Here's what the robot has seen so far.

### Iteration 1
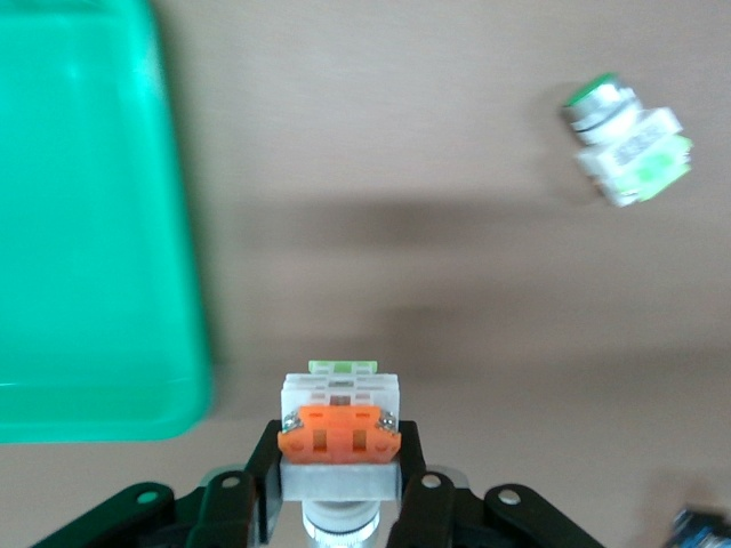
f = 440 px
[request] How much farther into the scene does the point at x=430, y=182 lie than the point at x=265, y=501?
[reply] 0.121 m.
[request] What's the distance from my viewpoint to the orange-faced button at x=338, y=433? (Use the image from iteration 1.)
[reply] 0.132 m.
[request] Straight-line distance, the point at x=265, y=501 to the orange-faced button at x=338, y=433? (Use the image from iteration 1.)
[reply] 0.028 m.

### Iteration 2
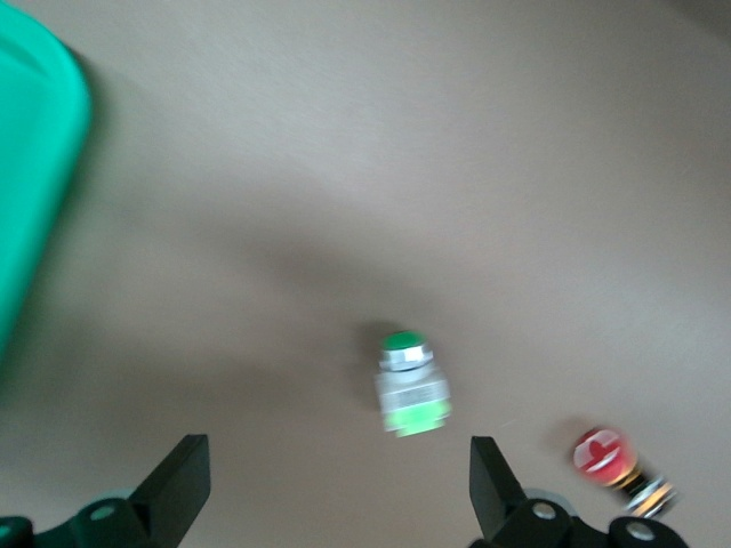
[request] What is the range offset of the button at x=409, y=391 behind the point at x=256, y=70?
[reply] 0.038 m.
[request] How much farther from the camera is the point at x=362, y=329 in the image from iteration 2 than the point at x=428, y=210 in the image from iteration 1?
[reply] 0.046 m.
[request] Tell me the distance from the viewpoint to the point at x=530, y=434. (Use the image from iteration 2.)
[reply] 0.334 m.
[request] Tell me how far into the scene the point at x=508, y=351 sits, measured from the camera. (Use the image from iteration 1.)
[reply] 0.276 m.
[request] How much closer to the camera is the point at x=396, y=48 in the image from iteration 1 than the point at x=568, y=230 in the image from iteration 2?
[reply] 0.069 m.
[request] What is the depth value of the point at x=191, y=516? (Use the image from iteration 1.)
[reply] 0.109 m.
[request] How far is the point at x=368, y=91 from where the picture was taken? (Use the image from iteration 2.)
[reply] 0.260 m.
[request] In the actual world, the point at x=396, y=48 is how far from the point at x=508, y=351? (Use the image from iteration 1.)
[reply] 0.186 m.
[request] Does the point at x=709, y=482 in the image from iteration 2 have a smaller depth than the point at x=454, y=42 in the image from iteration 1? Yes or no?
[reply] No.
